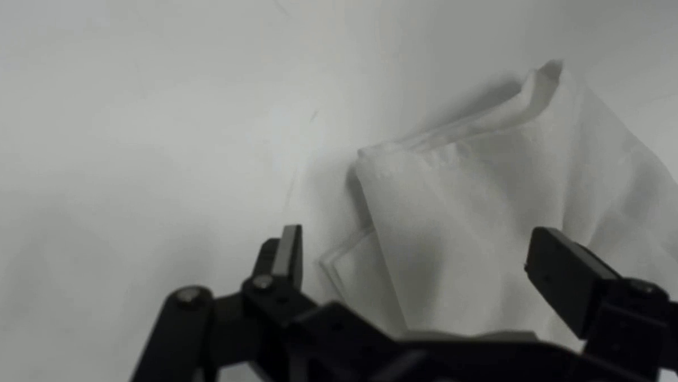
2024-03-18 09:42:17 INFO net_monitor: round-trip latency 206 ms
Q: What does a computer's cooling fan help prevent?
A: It helps prevent the computer's components from overheating.
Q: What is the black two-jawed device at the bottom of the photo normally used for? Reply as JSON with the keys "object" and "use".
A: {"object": "gripper", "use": "grasping and holding objects"}
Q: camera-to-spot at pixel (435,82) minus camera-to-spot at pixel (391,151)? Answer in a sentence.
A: The front-to-back separation from the spot at pixel (391,151) back to the spot at pixel (435,82) is 4.0 cm.
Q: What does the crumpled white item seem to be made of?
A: Thin fabric
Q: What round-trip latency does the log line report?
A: The log line reports a round-trip latency of 206 ms.
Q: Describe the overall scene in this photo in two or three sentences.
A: A crumpled white cloth lies on a plain, pale surface. The dark jaws of a gripper reach in from the bottom of the view, one on either side of part of the cloth.
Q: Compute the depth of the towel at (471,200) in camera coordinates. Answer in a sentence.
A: Looking through the camera, the towel at (471,200) is about 20.9 cm away.
